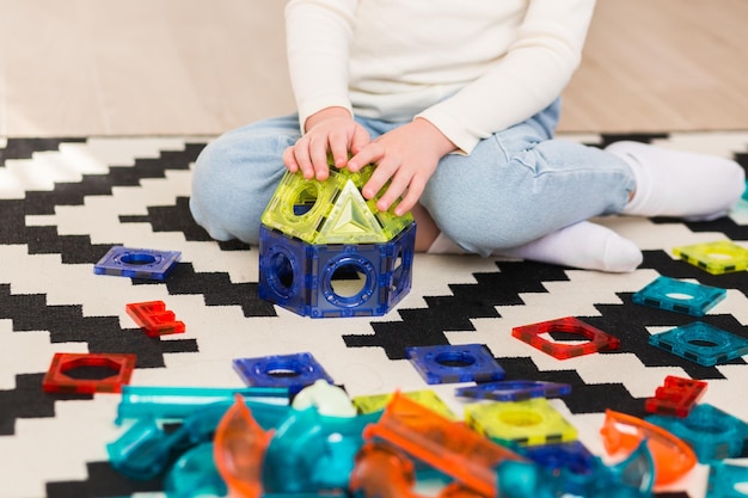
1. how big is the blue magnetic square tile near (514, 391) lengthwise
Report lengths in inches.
3.0 in
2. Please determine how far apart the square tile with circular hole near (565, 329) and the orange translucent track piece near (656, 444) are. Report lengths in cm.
18.9 cm
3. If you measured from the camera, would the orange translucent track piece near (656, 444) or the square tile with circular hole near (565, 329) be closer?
The orange translucent track piece
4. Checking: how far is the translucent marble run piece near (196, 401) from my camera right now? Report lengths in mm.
1141 mm
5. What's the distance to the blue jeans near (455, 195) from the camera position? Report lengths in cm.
136.6 cm
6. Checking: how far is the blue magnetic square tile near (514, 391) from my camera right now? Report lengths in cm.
117.2 cm
